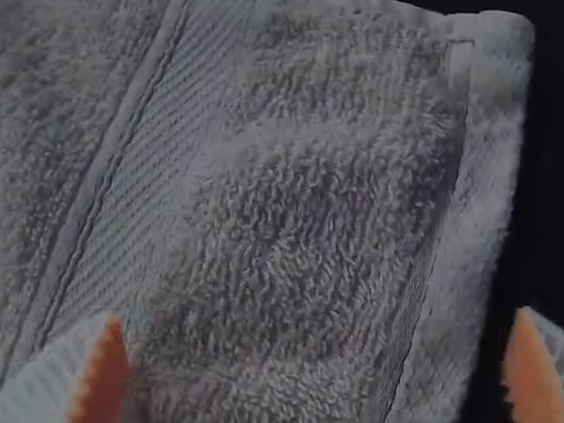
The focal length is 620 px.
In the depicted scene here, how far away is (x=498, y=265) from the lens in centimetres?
10.6

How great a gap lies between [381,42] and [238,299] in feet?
0.199

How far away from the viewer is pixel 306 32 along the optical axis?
12.7 centimetres

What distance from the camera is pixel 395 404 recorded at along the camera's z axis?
10.0cm

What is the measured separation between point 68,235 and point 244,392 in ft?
0.158

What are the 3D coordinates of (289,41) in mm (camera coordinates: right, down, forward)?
(1, -37, 127)

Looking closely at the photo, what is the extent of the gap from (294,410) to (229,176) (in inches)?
1.79

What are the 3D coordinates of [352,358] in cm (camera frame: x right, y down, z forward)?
(1.2, 2.6, 10.4)

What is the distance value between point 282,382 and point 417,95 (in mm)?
61

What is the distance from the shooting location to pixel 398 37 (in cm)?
12.3

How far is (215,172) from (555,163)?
0.068 m

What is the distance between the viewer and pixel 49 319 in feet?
0.369

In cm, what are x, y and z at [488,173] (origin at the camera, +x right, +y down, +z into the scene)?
(3.9, -0.7, 11.1)

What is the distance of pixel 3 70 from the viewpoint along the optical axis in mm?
135

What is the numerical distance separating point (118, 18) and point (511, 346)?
11.3 centimetres

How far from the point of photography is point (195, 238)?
0.114 m

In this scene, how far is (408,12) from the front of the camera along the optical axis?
0.412ft

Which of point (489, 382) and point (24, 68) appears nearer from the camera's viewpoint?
point (489, 382)

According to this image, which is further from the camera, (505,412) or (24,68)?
(24,68)

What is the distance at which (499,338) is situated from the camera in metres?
0.102
